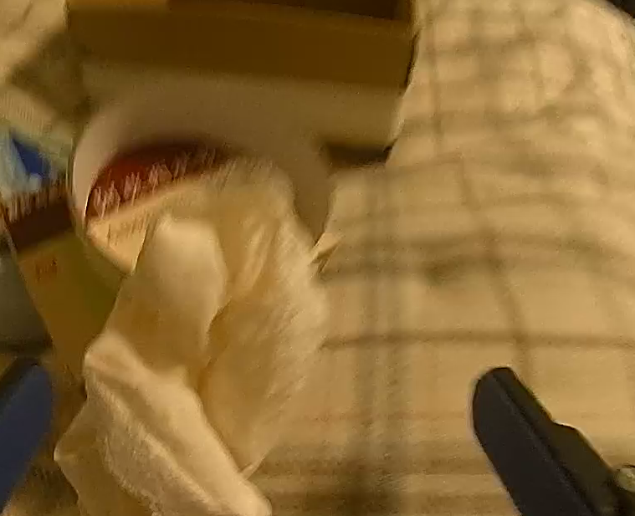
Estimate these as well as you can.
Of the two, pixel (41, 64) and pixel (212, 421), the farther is pixel (41, 64).
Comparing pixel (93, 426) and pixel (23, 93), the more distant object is pixel (23, 93).
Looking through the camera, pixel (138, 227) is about 16.8 centimeters away.
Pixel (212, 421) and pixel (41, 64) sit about 33.1 centimeters from each other.
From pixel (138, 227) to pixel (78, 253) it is 2.3 centimeters.
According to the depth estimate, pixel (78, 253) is 15.5 centimeters from the camera.
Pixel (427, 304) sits 18.0 centimeters from the camera.
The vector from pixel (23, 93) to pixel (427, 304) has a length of 29.3 centimeters.
